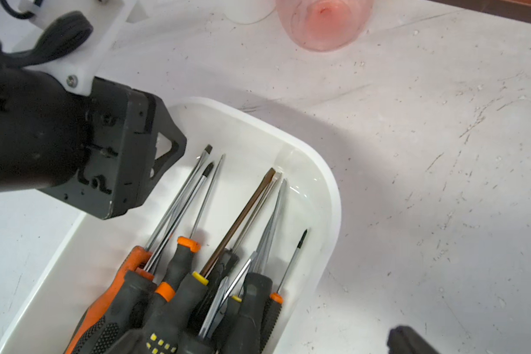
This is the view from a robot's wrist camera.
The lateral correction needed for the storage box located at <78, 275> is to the left.
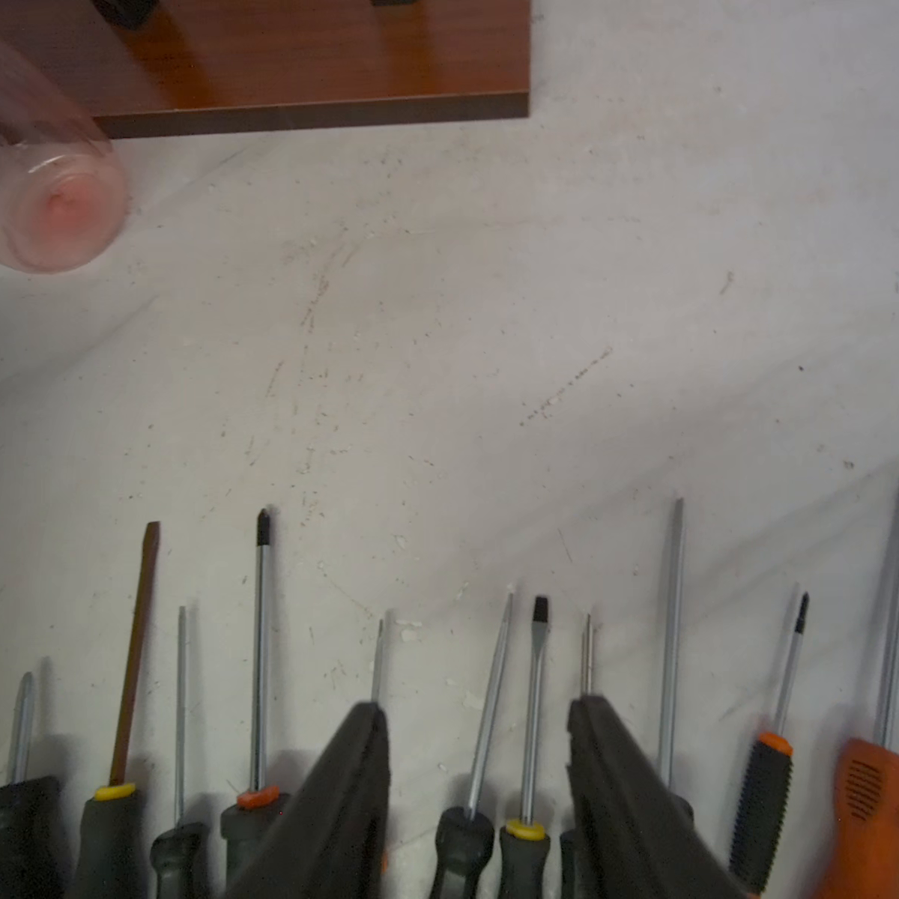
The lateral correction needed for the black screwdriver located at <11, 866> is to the left.
